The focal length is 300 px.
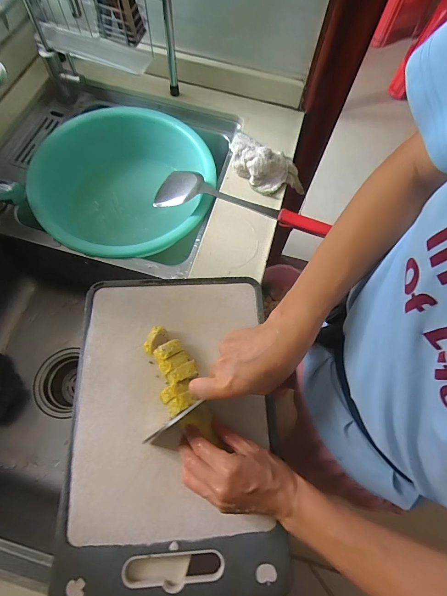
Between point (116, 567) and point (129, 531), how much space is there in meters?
0.033

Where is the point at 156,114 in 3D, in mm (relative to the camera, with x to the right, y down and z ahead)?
(-140, -386, 641)

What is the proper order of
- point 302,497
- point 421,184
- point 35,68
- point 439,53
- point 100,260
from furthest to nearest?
point 35,68 → point 100,260 → point 302,497 → point 421,184 → point 439,53

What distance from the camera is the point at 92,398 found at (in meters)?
0.405

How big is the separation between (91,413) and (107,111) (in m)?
0.588

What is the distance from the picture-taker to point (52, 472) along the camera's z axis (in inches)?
21.97

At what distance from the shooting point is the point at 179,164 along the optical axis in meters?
0.694

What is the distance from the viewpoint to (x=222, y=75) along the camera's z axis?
610 mm

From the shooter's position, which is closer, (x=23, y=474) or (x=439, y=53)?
(x=439, y=53)

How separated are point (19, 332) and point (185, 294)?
1.430ft

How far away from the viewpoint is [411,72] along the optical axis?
23.2 cm

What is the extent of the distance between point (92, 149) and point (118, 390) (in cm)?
51.0

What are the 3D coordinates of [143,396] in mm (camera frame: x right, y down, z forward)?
(-108, 132, 411)

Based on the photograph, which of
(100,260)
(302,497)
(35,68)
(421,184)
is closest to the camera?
(421,184)

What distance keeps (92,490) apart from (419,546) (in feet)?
1.127

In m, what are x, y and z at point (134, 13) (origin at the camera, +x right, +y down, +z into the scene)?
(-0.145, -0.461, 0.494)

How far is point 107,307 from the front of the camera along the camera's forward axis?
45.3 cm

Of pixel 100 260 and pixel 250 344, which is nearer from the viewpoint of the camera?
pixel 250 344

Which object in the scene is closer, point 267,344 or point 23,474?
point 267,344

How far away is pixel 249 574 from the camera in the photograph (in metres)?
0.342

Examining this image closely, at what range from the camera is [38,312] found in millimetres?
673

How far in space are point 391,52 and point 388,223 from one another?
261.3cm

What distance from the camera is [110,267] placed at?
53.7 centimetres
